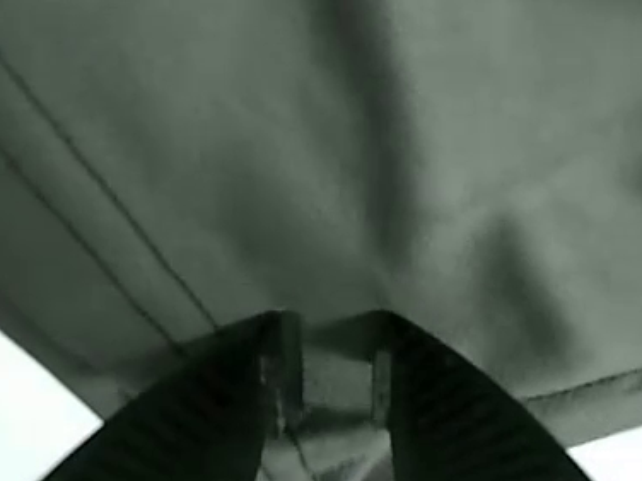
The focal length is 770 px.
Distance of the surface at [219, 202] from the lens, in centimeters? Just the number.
11.4
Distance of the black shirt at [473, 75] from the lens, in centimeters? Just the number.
10.9
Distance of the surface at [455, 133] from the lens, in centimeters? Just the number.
11.3
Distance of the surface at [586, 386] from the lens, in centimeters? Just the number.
14.6
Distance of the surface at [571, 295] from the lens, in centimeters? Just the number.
12.9
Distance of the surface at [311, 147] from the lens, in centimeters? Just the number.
11.1
